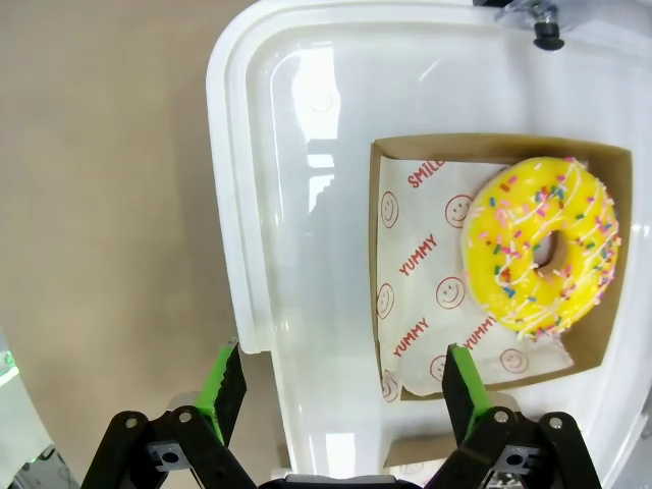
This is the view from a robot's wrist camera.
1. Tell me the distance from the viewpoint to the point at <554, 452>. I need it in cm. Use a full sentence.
The z-distance from the camera to the point at <554, 452> is 7.6 cm.
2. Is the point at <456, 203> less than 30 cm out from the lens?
yes
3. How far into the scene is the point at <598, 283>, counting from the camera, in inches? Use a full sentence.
From where the picture was taken, the point at <598, 283> is about 6.2 in away.
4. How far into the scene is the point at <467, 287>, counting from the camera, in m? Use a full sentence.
Seen from the camera, the point at <467, 287> lies at a depth of 0.188 m.
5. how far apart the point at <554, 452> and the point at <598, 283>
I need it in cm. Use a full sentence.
The actual distance between the point at <554, 452> and the point at <598, 283> is close to 12.2 cm.
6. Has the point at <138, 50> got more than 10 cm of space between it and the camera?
yes
